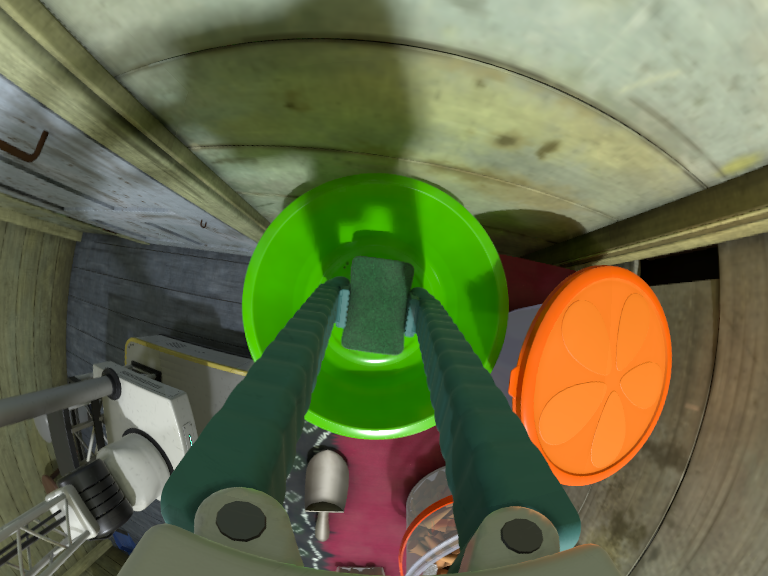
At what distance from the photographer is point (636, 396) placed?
0.194 m

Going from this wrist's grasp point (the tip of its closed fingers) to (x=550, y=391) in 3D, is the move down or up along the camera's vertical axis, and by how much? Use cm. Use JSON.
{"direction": "down", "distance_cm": 6.4}

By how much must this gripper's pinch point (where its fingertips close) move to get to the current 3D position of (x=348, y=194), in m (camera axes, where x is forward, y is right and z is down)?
(0.002, -0.032, -0.121)

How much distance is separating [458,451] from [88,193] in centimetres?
80.1

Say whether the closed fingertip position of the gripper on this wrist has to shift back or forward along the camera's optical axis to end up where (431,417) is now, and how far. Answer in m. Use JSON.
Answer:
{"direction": "back", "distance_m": 0.021}

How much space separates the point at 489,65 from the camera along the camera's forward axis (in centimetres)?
13.6

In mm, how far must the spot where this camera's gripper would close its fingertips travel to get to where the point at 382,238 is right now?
109

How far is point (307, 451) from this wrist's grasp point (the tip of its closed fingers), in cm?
24.2

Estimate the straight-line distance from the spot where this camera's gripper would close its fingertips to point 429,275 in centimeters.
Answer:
10.5

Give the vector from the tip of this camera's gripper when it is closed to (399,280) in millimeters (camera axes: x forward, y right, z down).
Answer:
(-11, 22, -26)

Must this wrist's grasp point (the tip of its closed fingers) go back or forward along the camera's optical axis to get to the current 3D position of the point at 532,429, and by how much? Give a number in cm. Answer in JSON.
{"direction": "back", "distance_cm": 11.4}

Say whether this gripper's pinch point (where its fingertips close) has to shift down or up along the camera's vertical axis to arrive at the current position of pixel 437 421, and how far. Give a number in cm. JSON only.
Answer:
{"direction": "down", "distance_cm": 4.5}

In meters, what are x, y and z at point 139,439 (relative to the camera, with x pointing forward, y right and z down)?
(0.473, -0.616, 0.381)

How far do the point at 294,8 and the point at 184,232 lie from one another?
903mm

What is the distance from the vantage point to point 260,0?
94 mm

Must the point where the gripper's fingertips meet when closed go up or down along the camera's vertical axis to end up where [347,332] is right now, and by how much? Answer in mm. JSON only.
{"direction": "down", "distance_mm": 26}

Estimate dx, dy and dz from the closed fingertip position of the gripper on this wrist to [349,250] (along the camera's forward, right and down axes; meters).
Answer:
(0.071, -0.038, -0.067)

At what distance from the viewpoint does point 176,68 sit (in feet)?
0.453

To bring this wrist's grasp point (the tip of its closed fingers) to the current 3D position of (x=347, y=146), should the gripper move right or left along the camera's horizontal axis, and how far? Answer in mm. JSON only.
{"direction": "left", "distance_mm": 30}

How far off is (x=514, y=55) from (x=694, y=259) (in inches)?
17.26
